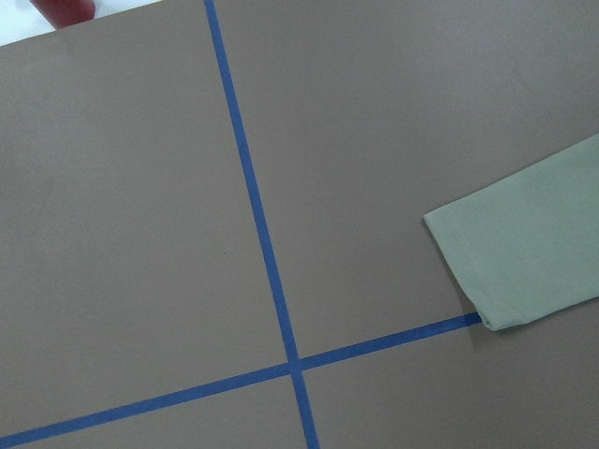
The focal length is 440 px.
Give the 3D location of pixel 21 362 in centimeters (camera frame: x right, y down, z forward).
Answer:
(-25.2, 12.3, 39.2)

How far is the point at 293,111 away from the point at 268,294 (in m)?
0.180

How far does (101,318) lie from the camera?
0.397 metres

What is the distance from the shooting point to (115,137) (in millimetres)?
435

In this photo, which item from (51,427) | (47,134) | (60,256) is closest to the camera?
(51,427)

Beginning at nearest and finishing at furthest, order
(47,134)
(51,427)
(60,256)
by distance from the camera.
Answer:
(51,427) → (60,256) → (47,134)

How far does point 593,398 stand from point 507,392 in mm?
70

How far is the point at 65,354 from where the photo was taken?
1.285 feet

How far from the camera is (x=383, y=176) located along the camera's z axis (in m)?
0.411

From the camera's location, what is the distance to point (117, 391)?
382mm

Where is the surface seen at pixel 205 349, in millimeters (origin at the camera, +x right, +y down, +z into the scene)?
(-84, 108, 386)

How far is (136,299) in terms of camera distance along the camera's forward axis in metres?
0.399

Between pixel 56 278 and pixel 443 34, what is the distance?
44.6 centimetres

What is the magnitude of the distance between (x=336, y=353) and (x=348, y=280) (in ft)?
0.211

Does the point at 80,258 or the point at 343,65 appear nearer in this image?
the point at 80,258

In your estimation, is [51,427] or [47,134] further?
[47,134]

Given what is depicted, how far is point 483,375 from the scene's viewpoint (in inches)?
14.48

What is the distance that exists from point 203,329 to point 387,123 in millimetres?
260

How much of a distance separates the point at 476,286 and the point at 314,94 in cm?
23.7

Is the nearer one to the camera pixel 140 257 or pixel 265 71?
pixel 140 257

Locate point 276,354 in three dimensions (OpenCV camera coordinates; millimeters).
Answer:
(-20, 111, 381)

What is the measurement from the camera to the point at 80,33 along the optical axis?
46.4cm

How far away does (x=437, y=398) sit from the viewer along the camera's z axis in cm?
36.6
